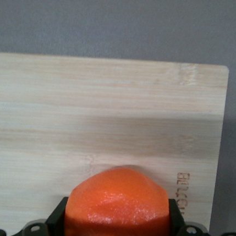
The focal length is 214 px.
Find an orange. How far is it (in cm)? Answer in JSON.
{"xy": [116, 195], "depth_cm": 12.8}
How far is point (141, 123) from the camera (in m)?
0.166
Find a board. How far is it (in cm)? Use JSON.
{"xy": [87, 104], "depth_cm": 16.3}
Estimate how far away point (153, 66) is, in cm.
15.9
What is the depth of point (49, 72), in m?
0.159
